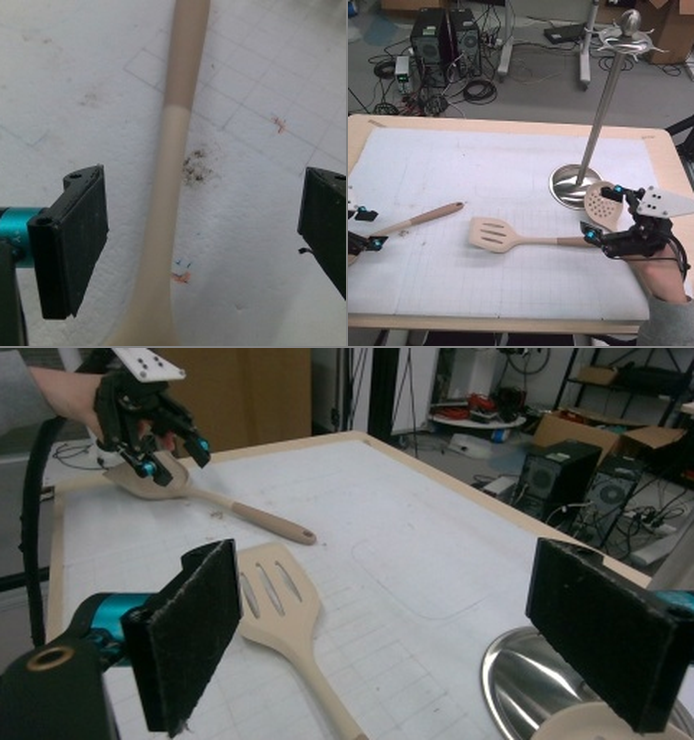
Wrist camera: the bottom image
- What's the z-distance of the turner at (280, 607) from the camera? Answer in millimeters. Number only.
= 305
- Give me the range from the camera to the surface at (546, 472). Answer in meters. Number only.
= 1.519
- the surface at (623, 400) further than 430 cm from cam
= No
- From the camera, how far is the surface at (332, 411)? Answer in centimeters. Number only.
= 223.8
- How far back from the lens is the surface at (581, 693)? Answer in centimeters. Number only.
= 26.3
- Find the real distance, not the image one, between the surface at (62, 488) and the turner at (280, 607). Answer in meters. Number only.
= 0.440
